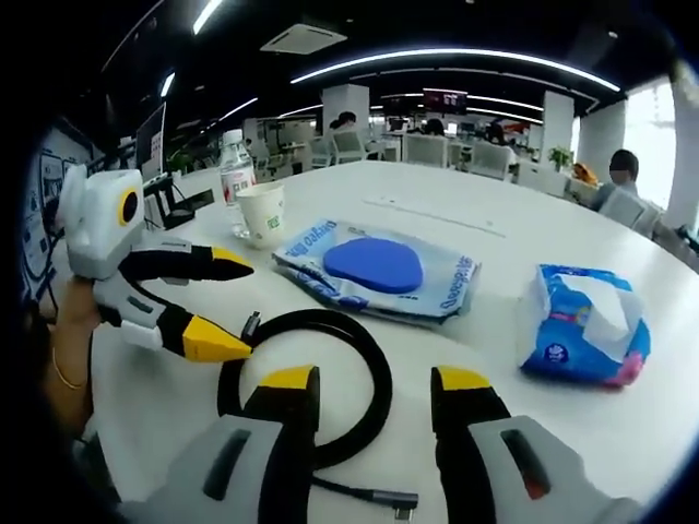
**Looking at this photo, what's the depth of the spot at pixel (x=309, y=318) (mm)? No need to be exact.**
I'd say 191 millimeters.

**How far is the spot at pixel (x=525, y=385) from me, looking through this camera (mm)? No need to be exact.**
Depth: 127 millimeters.

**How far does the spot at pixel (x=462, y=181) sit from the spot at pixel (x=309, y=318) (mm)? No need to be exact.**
Close to 705 millimeters.

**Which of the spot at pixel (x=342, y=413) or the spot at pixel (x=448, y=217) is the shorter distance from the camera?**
The spot at pixel (x=342, y=413).

